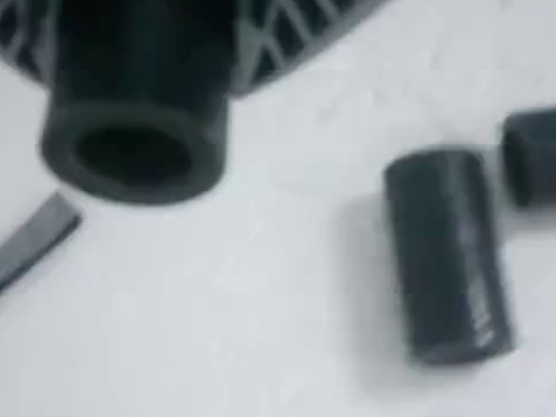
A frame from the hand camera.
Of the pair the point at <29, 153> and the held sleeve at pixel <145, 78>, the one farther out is the point at <29, 153>.
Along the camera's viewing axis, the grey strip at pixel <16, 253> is 0.201 m out.
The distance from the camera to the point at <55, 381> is 0.226 m.
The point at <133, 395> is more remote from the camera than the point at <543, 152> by 0.046 m.
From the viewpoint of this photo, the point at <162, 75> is 0.103 m away.
